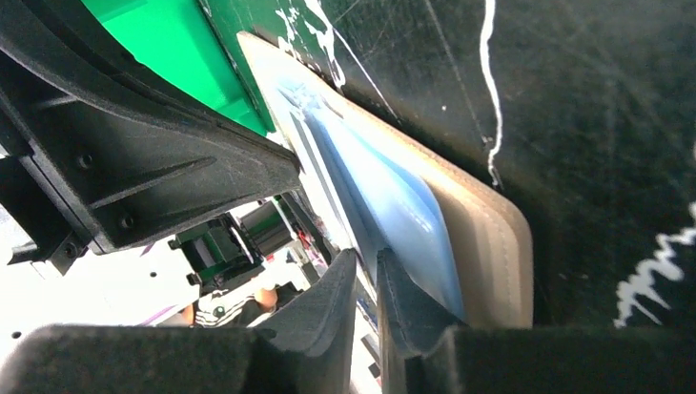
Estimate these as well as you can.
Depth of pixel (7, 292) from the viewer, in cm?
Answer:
39.6
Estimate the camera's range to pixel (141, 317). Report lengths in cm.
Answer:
44.4
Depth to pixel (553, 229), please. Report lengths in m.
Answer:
0.060
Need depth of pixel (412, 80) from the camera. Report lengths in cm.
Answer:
7.4
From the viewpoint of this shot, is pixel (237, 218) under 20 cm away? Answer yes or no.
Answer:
no
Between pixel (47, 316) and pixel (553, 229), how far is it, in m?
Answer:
0.481
